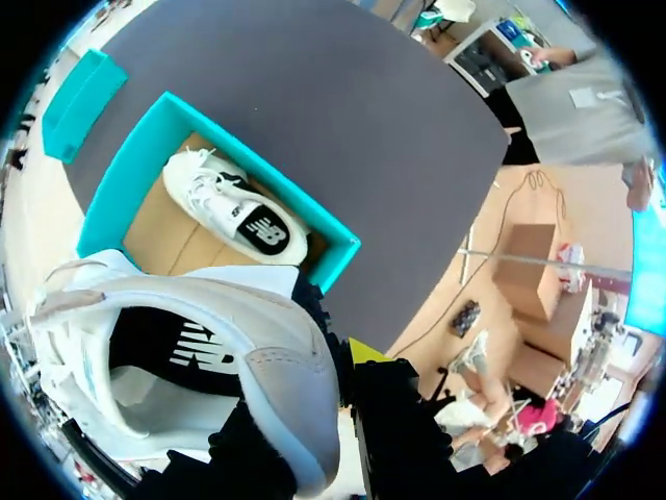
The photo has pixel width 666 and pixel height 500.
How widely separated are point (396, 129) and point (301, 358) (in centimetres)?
46.9

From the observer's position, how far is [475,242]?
132.4 centimetres

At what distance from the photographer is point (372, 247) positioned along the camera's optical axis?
0.406 meters

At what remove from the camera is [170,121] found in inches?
9.50

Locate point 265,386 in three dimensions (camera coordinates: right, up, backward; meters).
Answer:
(-0.020, -0.039, -0.055)

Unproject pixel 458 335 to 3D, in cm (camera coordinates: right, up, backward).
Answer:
(89.6, -56.8, -129.1)

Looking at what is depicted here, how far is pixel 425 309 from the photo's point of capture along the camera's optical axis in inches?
50.93

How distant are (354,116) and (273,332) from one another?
1.443ft

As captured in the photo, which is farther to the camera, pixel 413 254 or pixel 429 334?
pixel 429 334

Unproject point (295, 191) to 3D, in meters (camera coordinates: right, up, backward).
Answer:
(-0.040, 0.072, -0.237)

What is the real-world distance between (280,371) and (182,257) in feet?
1.240

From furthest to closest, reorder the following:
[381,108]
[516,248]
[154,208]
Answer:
[516,248], [381,108], [154,208]

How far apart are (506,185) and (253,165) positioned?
2.004 meters

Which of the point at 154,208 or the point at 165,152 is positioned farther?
the point at 154,208

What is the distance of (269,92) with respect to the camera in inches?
13.52

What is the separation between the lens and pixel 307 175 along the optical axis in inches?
14.73

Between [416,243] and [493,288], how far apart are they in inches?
60.93

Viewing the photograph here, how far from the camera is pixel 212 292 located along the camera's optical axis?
2.89 inches

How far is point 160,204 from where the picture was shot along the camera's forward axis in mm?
320

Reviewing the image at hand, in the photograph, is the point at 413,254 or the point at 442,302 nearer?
the point at 413,254

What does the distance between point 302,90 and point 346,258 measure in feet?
1.195

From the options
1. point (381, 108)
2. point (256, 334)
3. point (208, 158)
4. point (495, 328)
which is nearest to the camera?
point (256, 334)

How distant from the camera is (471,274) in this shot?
53.38 inches
